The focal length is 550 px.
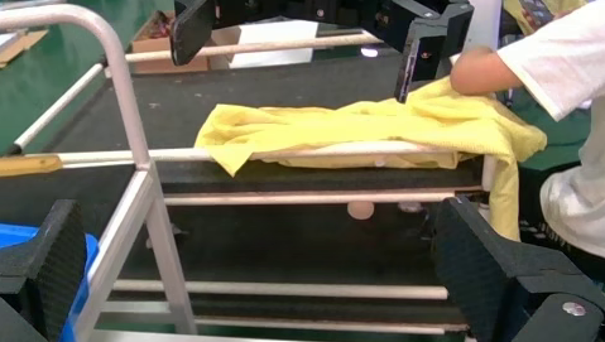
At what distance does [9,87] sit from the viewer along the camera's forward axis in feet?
12.099

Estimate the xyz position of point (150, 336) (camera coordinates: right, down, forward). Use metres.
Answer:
(-0.227, 0.247, 0.791)

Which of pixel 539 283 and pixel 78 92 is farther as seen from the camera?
pixel 78 92

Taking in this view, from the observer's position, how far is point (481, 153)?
1060 millimetres

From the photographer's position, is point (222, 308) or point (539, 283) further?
point (222, 308)

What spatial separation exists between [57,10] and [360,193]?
2.184 ft

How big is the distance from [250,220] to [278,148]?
0.423 meters

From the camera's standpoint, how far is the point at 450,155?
1114 mm

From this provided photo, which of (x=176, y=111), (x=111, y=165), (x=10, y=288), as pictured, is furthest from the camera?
(x=176, y=111)

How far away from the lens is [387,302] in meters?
1.271

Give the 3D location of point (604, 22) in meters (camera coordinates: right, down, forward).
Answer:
(0.521, -0.260, 1.047)

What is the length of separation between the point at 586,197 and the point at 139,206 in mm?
932

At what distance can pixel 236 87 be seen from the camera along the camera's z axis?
1.586 m

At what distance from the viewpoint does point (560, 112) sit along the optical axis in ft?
3.711

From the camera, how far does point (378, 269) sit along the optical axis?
134.3cm

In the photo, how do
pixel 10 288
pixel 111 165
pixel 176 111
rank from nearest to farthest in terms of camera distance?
pixel 10 288 → pixel 111 165 → pixel 176 111

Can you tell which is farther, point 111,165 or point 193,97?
point 193,97

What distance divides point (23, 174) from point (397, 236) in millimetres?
979

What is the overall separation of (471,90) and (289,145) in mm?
396

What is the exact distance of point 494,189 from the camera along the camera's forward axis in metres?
1.073

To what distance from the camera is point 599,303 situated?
0.378ft

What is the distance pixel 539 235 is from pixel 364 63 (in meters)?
0.663

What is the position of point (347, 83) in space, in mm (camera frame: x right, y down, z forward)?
(115, -234, 1518)
